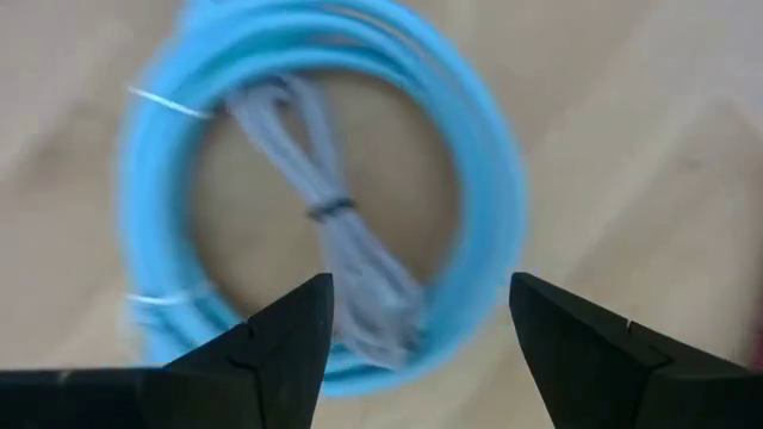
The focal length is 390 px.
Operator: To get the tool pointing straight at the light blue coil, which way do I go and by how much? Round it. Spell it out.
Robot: left by five centimetres / up by seven centimetres
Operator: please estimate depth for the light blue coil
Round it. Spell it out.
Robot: twelve centimetres
